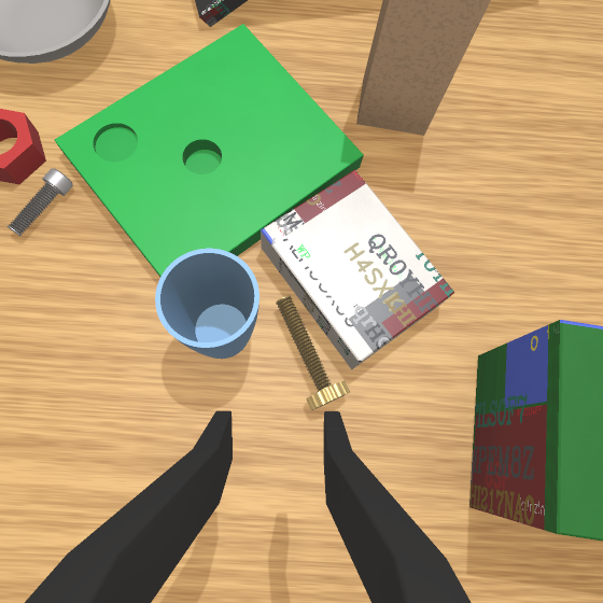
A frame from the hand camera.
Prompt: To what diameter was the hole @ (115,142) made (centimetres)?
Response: 3

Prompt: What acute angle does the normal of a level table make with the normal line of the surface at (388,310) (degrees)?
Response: 0

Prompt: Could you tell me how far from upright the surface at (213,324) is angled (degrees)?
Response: 90

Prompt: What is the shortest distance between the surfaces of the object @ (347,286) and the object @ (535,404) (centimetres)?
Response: 4

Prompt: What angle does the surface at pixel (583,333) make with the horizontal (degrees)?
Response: 0

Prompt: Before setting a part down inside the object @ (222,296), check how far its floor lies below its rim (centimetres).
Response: 7

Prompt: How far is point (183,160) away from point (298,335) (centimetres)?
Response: 13

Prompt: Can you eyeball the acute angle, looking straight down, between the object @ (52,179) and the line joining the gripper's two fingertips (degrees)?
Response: 57

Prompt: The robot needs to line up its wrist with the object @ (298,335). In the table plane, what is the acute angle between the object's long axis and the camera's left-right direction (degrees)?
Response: 65

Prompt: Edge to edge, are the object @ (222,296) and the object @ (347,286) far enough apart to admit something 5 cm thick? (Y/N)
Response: N

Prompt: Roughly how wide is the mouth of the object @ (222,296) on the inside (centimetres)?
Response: 4

